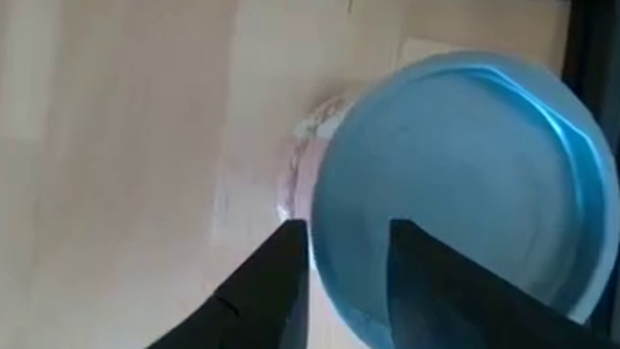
What's the range from the camera to the can near column 466, row 181, in inches? No need to be exact. Don't use digits.
Five inches.
What's the range from the camera to the spot at pixel column 560, row 151, in inches? No need to be exact. Don't use digits.
Five inches.
What's the range from the camera to the spot at pixel column 146, row 202, in inches? No need to be exact. Don't use digits.
Six inches.
What's the range from the camera to the spot at pixel column 502, row 289, in inches? No need to be exact. Don't use digits.
Three inches.
What's the range from the camera to the spot at pixel column 206, row 64, in inches? No need to be exact. Don't use digits.
Six inches.
What's the range from the camera to the spot at pixel column 188, row 174, in inches? No need to be exact. Don't use digits.
Six inches.
What distance is the spot at pixel column 220, row 50 from the camera at, in inches? No need to be exact. Don't use digits.
Six inches.
